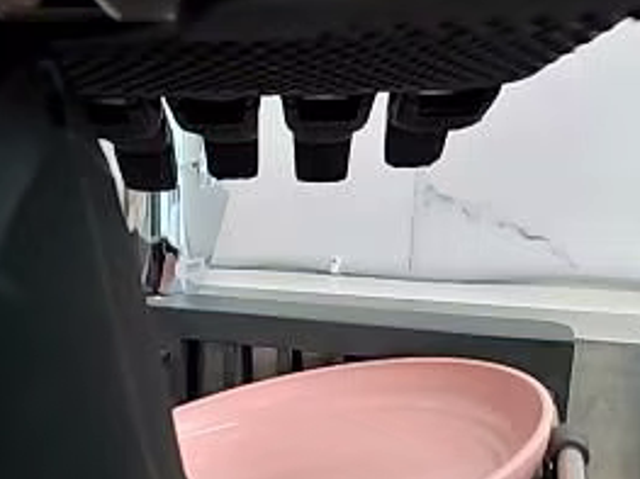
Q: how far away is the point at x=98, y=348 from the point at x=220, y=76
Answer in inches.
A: ~1.4 inches.
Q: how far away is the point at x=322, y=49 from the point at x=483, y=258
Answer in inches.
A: ~16.8 inches.
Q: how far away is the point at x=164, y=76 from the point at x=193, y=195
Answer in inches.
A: ~17.1 inches.
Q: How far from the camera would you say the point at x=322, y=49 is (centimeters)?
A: ~7.2 centimeters.
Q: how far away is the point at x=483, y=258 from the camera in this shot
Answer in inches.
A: ~19.1 inches.
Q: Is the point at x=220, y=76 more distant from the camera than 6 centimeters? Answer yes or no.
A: Yes.
